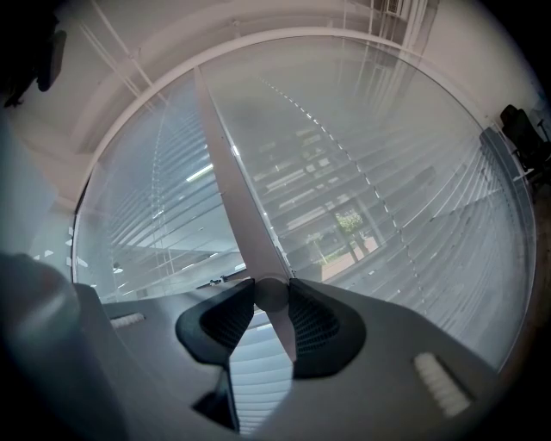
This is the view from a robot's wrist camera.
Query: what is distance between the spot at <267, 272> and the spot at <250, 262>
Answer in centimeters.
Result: 1.7 cm
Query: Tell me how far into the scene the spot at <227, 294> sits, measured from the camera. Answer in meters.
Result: 0.071 m
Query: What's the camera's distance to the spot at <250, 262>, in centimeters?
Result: 10.9 cm
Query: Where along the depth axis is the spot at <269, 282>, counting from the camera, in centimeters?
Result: 10.0 cm
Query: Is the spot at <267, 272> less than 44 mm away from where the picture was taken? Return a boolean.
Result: false
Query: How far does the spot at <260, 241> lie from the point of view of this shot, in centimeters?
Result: 11.3 cm
